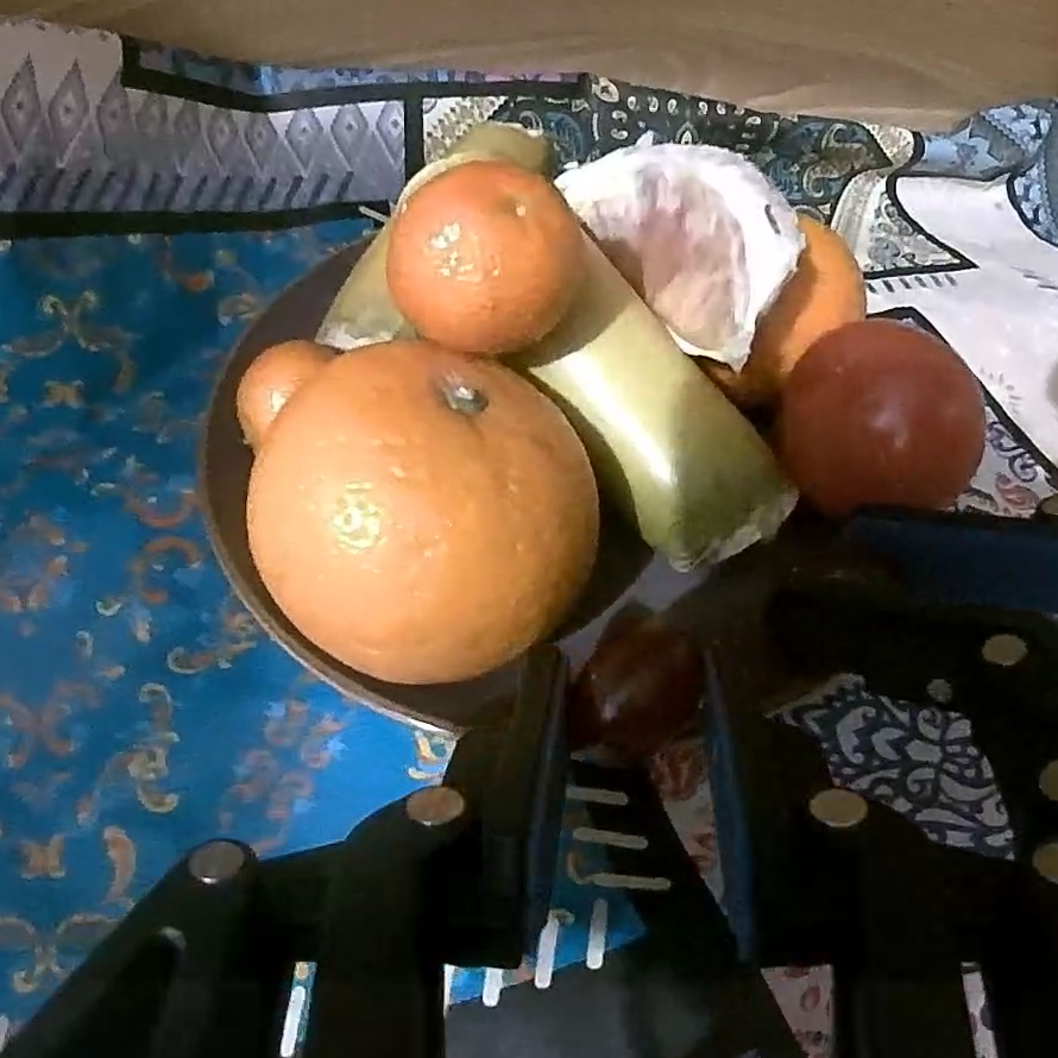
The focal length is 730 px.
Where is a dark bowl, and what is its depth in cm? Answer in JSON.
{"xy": [231, 478], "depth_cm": 15.3}
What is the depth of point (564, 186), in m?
0.19
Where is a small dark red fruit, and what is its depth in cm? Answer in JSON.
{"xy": [635, 692], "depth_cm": 11.3}
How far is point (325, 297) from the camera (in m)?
0.20
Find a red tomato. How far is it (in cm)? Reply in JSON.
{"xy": [881, 419], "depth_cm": 14.5}
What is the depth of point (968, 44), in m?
0.32
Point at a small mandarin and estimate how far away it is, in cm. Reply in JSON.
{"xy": [483, 260], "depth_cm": 11.8}
